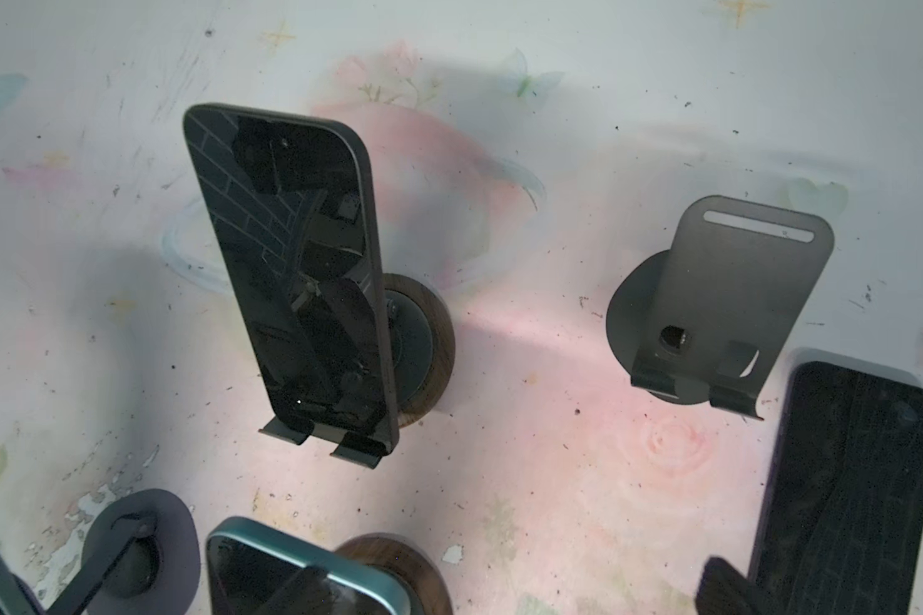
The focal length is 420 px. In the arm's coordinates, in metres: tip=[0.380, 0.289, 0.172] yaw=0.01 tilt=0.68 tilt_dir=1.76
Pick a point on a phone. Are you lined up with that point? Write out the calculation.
Phone: at (281, 169)
Going straight down, the gripper lands at: (540, 491)
Error right in the picture ≈ -0.083 m
Error up in the picture ≈ 0.117 m
Picture right, in the arm's axes = (cos(yaw), sin(yaw)) = (cos(0.01), sin(0.01)) = (1.000, 0.010)
Picture up, in the arm's axes = (-sin(yaw), cos(yaw)) = (-0.010, 1.000)
Move = error right × picture right + error up × picture up = -0.083 × (1.000, 0.010) + 0.117 × (-0.010, 1.000) = (-0.084, 0.116) m
Target = tip + move = (0.380, 0.289) + (-0.084, 0.116) = (0.296, 0.405) m
Length of the move = √((-0.084)² + 0.116²) = 0.143 m
Lined up (within 0.02 m)? 0.143 ≥ 0.02, so no
